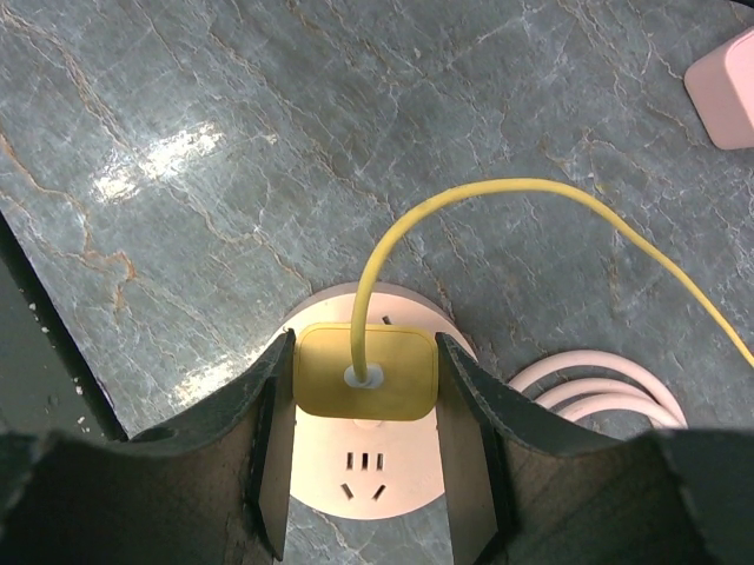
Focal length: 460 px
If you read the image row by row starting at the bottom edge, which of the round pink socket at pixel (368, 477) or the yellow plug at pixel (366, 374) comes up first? the round pink socket
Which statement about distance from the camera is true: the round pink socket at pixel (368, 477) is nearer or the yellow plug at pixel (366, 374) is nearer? the yellow plug is nearer
